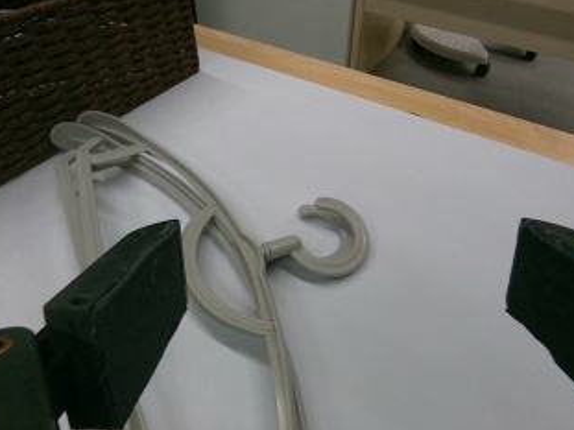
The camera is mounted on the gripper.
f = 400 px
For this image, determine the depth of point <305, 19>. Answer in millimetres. 1522 millimetres
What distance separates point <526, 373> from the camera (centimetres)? 23.4 centimetres
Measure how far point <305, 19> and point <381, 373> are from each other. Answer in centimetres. 153.8 centimetres
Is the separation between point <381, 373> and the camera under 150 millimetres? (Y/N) N
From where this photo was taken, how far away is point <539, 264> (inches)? 3.3 inches
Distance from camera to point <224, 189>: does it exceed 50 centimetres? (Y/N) N
